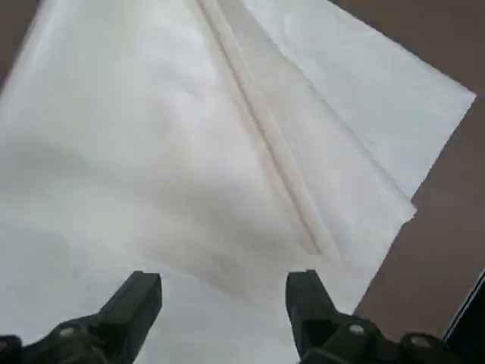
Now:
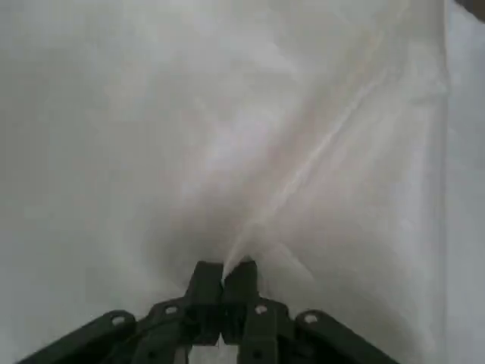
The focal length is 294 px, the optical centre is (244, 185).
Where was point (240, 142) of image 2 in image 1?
[194, 82]
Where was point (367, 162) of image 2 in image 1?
[260, 74]
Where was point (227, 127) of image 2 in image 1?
[184, 76]
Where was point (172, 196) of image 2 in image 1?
[166, 122]
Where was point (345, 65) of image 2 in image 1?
[235, 23]
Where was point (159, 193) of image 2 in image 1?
[159, 124]
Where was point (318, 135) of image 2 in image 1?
[233, 66]
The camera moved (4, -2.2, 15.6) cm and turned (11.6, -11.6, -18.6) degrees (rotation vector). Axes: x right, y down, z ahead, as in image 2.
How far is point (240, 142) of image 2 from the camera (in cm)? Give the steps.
Same point in image 1: (194, 82)
Lens distortion: small
Without the rotation = (194, 82) rotated by (-11.6, 11.6, 18.6) degrees = (278, 144)
Parallax in x = 278 − 240 = 38 px
Pixels from centre = 278 − 244 = 34 px
Depth = (focal length × move right − pixels from centre × move ahead) / parallax = (294 × 4 − 34 × 15.6) / 38 = (1176 − 530.4) / 38 = 645.6 / 38 = 17.0 cm
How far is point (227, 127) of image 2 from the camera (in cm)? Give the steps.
Same point in image 1: (184, 76)
Lens distortion: small
Without the rotation = (184, 76) rotated by (-11.6, 11.6, 18.6) degrees = (271, 137)
Parallax in x = 271 − 227 = 44 px
Pixels from centre = 271 − 244 = 27 px
Depth = (focal length × move right − pixels from centre × move ahead) / parallax = (294 × 4 − 27 × 15.6) / 44 = (1176 − 421.2) / 44 = 754.8 / 44 = 17.2 cm
